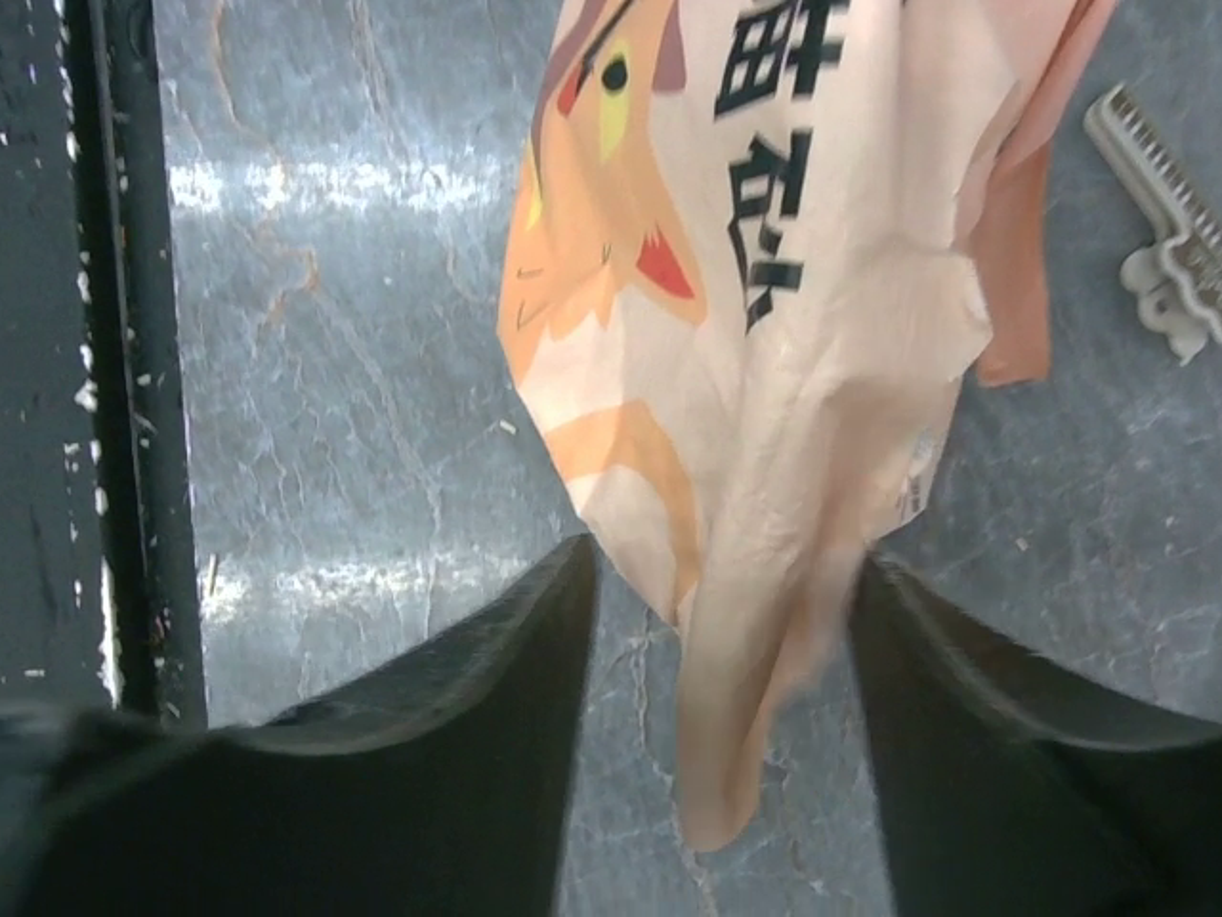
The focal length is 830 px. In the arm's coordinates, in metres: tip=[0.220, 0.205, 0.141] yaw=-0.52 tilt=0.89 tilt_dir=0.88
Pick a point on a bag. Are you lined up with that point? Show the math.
Bag: at (776, 258)
Going straight down, the gripper lands at: (718, 557)
Offset right in the image ≈ 0.001 m
Offset up in the image ≈ 0.044 m
Image right, in the arm's axes = (cos(yaw), sin(yaw)) = (cos(-0.52), sin(-0.52)) = (0.868, -0.497)
Image up, in the arm's axes = (-sin(yaw), cos(yaw)) = (0.497, 0.868)
Move = offset right × image right + offset up × image up = 0.001 × (0.868, -0.497) + 0.044 × (0.497, 0.868) = (0.023, 0.038) m
Goal = tip + move = (0.220, 0.205) + (0.023, 0.038) = (0.243, 0.243) m
Length of the move = √(0.023² + 0.038²) = 0.044 m
Lined up (within 0.02 m)? 0.044 ≥ 0.02, so no
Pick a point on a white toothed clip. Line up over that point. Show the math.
White toothed clip: at (1190, 281)
Going straight down, the gripper lands at: (718, 557)
Offset right in the image ≈ 0.191 m
Offset up in the image ≈ 0.076 m
Image right, in the arm's axes = (cos(yaw), sin(yaw)) = (cos(-0.52), sin(-0.52)) = (0.868, -0.497)
Image up, in the arm's axes = (-sin(yaw), cos(yaw)) = (0.497, 0.868)
Move = offset right × image right + offset up × image up = 0.191 × (0.868, -0.497) + 0.076 × (0.497, 0.868) = (0.204, -0.029) m
Goal = tip + move = (0.220, 0.205) + (0.204, -0.029) = (0.424, 0.176) m
Length of the move = √(0.204² + (-0.029)²) = 0.206 m
Lined up to begin with (within 0.02 m)? 0.206 ≥ 0.02, so no
